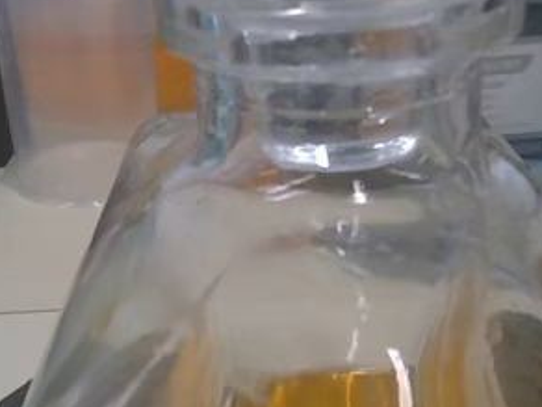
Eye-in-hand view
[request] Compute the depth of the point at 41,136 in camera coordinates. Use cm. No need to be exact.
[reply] Maybe 32 cm.
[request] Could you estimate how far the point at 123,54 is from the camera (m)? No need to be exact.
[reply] Around 0.32 m.
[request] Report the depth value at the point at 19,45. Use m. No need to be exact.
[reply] Estimated at 0.30 m.
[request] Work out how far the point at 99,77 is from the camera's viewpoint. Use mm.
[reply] Estimated at 316 mm.
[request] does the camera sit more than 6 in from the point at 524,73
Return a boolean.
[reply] True
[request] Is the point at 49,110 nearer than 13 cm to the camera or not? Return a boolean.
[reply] False
